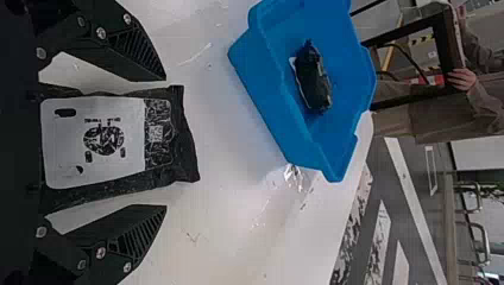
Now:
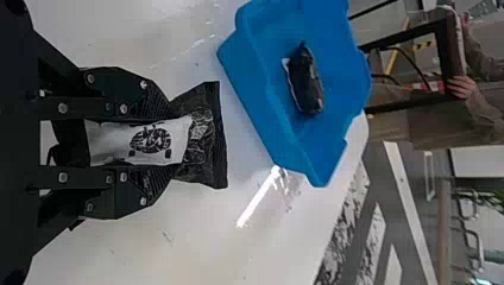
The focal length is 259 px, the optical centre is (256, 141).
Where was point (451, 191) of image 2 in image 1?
[453, 185]
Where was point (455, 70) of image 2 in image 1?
[455, 63]
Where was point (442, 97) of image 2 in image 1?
[442, 91]
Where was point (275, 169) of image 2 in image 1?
[288, 167]
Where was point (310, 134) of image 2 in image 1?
[320, 131]
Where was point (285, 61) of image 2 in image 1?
[293, 60]
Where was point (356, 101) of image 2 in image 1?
[362, 96]
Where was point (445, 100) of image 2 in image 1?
[445, 93]
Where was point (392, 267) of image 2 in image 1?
[400, 264]
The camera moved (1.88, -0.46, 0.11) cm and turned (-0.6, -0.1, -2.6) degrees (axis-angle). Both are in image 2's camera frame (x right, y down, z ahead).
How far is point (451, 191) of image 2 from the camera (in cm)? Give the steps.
Match in image 1: (453, 185)
Lens distortion: small
With the camera's turn undone = (453, 185) rotated by (0.6, 0.1, 2.6) degrees = (451, 191)
Shift in x = 451 - 451 = 0 px, too small to triangulate
Depth: about 696.3 cm
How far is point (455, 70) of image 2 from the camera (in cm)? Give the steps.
Match in image 1: (455, 63)
Lens distortion: small
With the camera's turn undone = (455, 63) rotated by (0.6, 0.1, 2.6) degrees = (460, 69)
Shift in x = 460 - 455 = 5 px, too small to triangulate
Depth: about 99.3 cm
